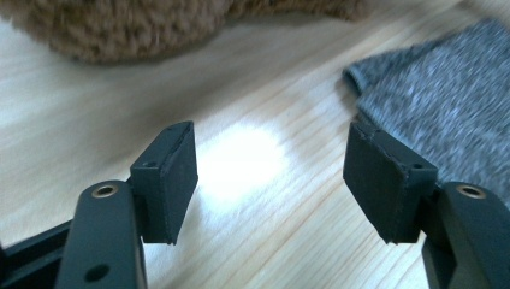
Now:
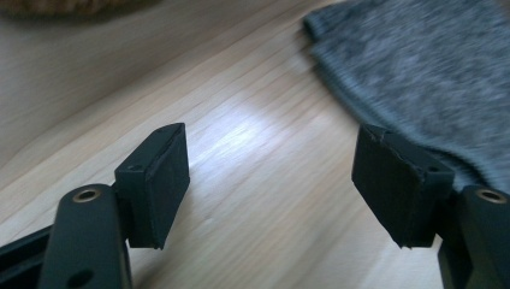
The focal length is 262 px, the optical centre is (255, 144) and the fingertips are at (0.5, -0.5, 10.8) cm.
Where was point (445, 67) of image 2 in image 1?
[489, 118]
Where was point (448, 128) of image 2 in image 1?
[499, 186]
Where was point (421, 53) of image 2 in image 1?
[463, 105]
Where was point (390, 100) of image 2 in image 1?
[436, 155]
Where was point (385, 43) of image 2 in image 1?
[429, 97]
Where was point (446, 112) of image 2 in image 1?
[495, 169]
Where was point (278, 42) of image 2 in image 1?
[320, 92]
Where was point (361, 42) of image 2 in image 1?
[405, 96]
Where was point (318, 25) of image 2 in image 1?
[360, 78]
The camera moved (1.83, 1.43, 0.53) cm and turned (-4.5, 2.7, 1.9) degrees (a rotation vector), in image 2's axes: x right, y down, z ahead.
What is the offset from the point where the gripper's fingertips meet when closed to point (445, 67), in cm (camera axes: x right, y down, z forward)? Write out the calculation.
Match in image 1: (489, 118)
Lens distortion: small
Corrected for the turn = (489, 118) rotated by (4.5, -2.7, -1.9) degrees = (469, 91)
Disparity in x = 469 − 445 = 24 px
Pixels from centre = 469 − 255 = 214 px
Depth = (focal length × move right − pixels from centre × move ahead) / disparity = (262 × 1.83 − 214 × 0.53) / 24 = (479.46 − 113.42) / 24 = 366.04 / 24 = 15.3 cm
Right of the camera ≈ 11.3 cm
Down from the camera ≈ -4.6 cm
From the fingertips = (right, down, depth) − fingertips = (11.3, -4.6, 15.3) − (0.5, -0.5, 10.8) = (10.8, -4.1, 4.5) cm
If I closed now, would that point be between the fingertips? no
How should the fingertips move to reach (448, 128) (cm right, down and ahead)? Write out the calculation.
Match in image 1: (499, 186)
Lens distortion: small
Corrected for the turn = (499, 186) rotated by (4.5, -2.7, -1.9) degrees = (476, 156)
Disparity in x = 476 − 448 = 28 px
Pixels from centre = 476 − 255 = 221 px
Depth = (focal length × move right − pixels from centre × move ahead) / disparity = (262 × 1.83 − 221 × 0.53) / 28 = (479.46 − 117.13) / 28 = 362.33 / 28 = 12.9 cm
Right of the camera = (x − centre x) × depth / focal length = (448 − 255) × 12.9 / 262 = 9.5 cm
Down from the camera = (y − centre y) × depth / focal length = (128 − 144) × 12.9 / 262 = -0.8 cm
From the fingertips = (right, down, depth) − fingertips = (9.5, -0.8, 12.9) − (0.5, -0.5, 10.8) = (9.0, -0.3, 2.1) cm
If I closed now, would that point be between the fingertips? no
